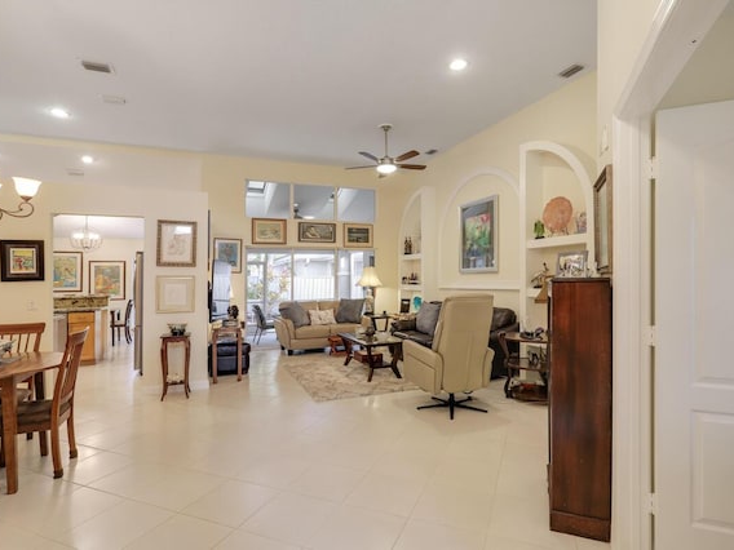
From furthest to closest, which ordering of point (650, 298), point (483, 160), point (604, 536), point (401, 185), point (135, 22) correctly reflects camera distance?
point (401, 185) > point (483, 160) > point (135, 22) > point (604, 536) > point (650, 298)

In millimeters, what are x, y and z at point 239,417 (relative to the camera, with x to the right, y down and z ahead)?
(-1256, 1411, 3973)

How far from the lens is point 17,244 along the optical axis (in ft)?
15.3

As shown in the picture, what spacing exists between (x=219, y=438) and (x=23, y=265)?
335 centimetres

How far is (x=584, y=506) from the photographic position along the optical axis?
213 centimetres

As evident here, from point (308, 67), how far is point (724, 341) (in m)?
4.22

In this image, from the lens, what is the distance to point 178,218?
4.91 metres

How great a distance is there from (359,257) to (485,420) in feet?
18.0

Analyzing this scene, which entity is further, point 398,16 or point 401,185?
point 401,185

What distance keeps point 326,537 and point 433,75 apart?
174 inches

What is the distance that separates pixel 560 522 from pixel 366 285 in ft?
19.6

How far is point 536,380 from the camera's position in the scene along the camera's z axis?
4942mm

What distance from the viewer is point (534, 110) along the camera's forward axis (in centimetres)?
524

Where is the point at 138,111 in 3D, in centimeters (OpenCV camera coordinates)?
(-307, -220, 543)

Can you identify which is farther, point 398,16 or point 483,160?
point 483,160

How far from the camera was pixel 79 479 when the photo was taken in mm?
2776

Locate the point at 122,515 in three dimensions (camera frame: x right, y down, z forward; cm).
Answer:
(-142, 140, 234)

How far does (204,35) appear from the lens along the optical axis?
369cm

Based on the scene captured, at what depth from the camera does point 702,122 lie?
1.70 m

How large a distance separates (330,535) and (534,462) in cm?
166

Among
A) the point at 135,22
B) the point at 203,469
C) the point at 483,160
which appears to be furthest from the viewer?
the point at 483,160

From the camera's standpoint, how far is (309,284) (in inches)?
335

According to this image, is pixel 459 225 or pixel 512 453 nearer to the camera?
pixel 512 453
